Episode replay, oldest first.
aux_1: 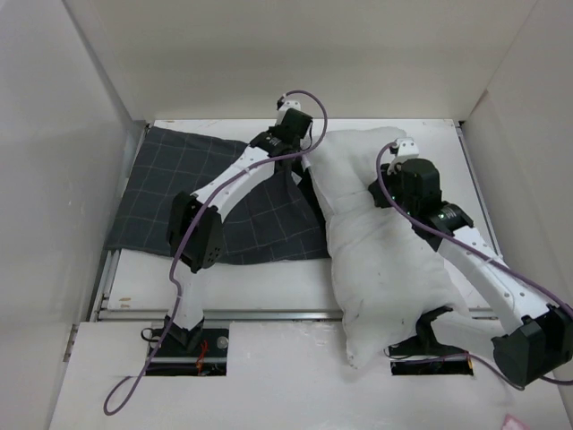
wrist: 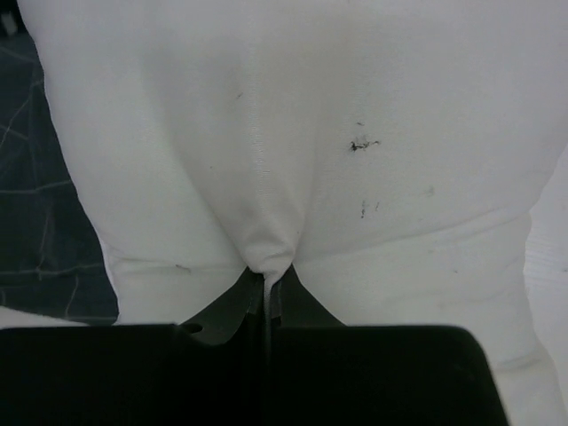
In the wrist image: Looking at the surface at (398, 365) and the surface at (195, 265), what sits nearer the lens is the surface at (398, 365).
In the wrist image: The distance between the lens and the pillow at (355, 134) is 16 cm.
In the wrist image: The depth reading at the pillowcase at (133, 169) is 15 cm.
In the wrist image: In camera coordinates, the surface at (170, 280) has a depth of 15 cm.
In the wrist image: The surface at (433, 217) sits 16 cm from the camera.
